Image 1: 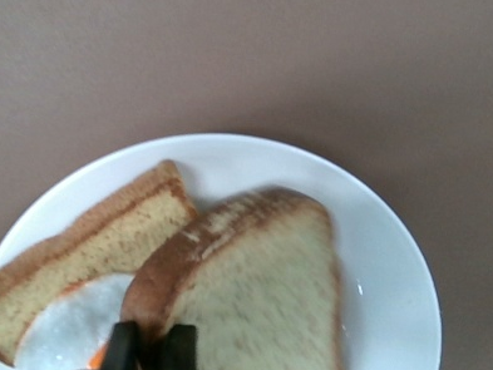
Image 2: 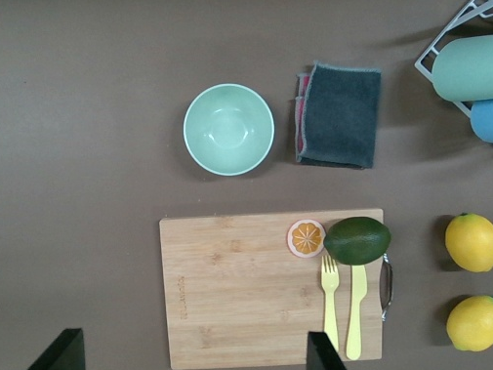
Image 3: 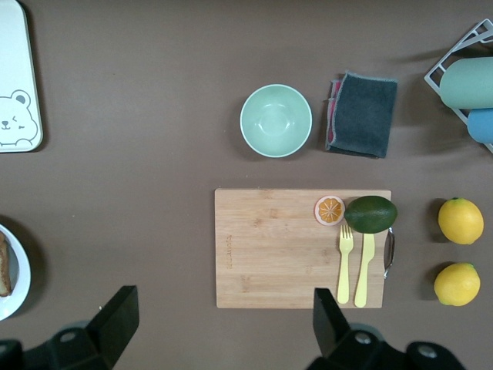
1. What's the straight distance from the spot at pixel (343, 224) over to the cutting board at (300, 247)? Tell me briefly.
About 0.093 m, straight-line.
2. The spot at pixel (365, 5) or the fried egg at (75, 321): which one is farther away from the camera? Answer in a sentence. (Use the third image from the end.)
The spot at pixel (365, 5) is the farther one.
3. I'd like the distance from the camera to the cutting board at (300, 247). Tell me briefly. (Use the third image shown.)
0.573 m, roughly.
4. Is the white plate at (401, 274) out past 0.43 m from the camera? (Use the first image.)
Nope.
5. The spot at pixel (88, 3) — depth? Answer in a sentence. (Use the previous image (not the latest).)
It's 0.536 m away.
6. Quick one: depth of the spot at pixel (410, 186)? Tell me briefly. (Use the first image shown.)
Looks like 0.264 m.
